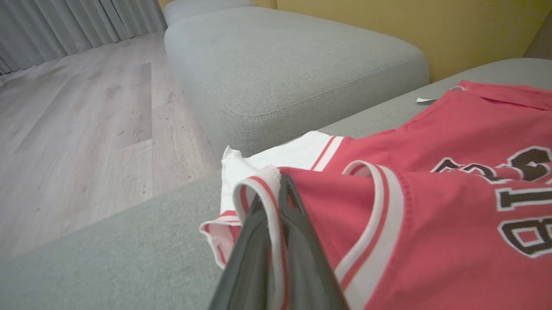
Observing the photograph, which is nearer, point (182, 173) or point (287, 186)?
point (287, 186)

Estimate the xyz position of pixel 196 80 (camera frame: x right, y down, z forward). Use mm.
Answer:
(-209, -221, 553)

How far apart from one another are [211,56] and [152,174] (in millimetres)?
480

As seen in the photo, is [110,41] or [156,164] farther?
[110,41]

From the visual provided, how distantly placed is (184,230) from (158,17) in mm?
3371

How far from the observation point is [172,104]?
3.740ft

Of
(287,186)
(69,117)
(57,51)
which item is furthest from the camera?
(57,51)

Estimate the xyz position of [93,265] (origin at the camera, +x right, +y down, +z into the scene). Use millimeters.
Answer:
(-156, 87, 173)

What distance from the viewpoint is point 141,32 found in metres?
2.60

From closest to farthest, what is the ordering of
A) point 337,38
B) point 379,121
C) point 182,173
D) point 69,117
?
1. point 379,121
2. point 337,38
3. point 182,173
4. point 69,117

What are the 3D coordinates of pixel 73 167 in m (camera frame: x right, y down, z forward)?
(-0.848, 0.013, 0.853)

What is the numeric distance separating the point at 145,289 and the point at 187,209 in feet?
0.24

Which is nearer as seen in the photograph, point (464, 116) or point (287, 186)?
point (287, 186)

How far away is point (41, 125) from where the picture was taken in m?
1.17

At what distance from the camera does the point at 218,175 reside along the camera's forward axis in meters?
0.24

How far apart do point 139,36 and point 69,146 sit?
227.3 centimetres

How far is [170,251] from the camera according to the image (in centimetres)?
16.9

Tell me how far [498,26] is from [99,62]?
272.4cm

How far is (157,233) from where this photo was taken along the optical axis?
0.617 ft

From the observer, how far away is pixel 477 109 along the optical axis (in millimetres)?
227

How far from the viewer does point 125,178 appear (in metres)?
0.77

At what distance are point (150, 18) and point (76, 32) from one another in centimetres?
85.6

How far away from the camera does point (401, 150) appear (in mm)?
187
